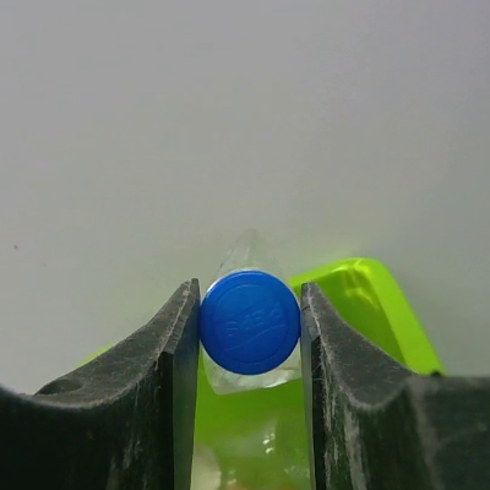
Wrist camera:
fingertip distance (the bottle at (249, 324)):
0.5 in.
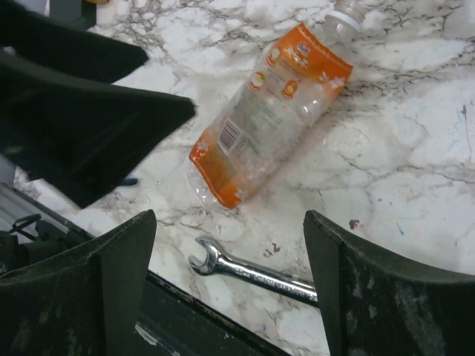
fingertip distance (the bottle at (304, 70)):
5.7 in.
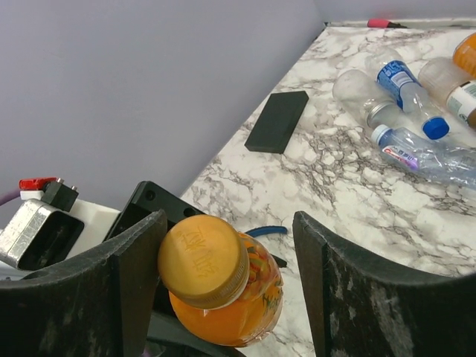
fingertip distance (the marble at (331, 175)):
16.8 in.
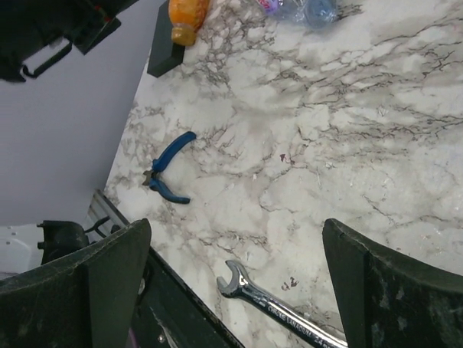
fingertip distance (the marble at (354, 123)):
7.6 in.
